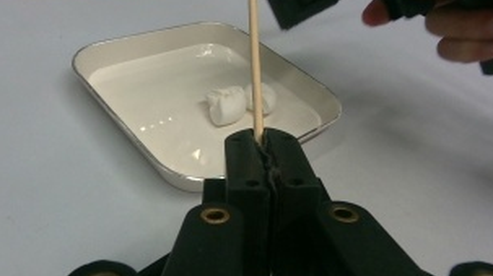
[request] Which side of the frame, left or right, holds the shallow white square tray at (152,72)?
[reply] left
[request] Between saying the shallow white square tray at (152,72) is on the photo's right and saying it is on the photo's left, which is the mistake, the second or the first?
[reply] the first
